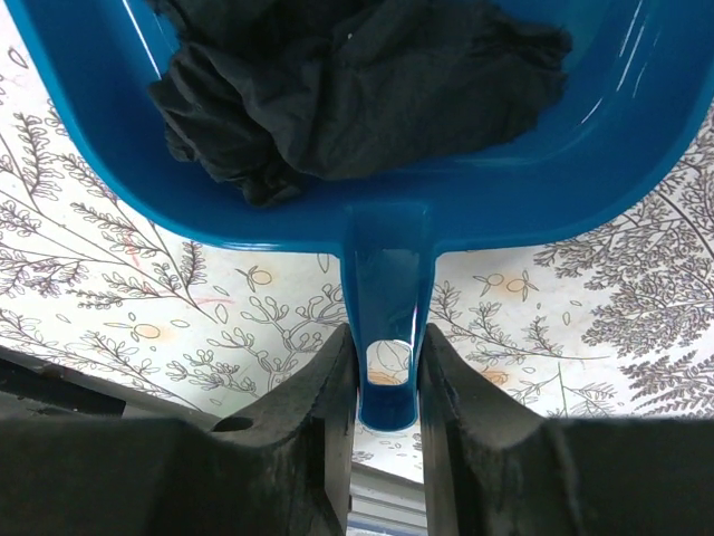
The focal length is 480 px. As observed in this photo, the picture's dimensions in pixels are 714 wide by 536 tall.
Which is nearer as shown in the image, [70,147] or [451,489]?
[451,489]

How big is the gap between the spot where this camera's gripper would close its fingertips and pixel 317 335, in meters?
0.05

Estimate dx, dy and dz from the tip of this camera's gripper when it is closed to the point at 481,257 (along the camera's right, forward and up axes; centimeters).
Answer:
(3.2, 1.0, 2.4)

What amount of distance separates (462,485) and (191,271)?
0.12 meters

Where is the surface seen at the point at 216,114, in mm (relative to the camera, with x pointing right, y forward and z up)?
(-26, 93, 29)

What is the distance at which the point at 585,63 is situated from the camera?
0.332ft

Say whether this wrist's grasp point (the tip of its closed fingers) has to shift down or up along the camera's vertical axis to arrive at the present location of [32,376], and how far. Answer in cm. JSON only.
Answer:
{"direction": "down", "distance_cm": 2.8}

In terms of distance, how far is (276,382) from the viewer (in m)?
0.22

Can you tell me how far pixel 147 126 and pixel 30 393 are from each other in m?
0.17

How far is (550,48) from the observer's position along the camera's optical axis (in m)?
0.10

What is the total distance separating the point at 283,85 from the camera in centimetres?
9.1

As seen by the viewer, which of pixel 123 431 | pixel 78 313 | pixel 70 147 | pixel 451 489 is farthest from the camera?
pixel 78 313

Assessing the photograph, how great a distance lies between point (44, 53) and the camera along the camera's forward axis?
0.271ft

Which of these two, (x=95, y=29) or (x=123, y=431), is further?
(x=95, y=29)

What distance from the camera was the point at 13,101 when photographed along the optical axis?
11.7 centimetres

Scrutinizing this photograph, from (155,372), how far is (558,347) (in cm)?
17.1

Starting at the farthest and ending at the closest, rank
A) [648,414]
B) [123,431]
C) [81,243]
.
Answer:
1. [648,414]
2. [81,243]
3. [123,431]

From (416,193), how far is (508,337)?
0.11m

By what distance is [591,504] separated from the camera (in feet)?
0.10

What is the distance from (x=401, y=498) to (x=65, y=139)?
1.031ft

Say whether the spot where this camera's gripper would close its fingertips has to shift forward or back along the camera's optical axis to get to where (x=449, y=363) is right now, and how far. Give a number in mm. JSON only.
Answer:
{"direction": "back", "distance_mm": 45}

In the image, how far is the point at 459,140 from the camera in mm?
99

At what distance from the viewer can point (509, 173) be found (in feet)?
0.36

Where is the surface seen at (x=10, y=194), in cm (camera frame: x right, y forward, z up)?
(-9.4, 13.7, 2.0)

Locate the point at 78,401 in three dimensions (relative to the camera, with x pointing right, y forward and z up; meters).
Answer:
(-0.129, 0.231, -0.062)

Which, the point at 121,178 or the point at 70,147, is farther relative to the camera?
the point at 70,147

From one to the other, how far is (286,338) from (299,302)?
2.4 cm
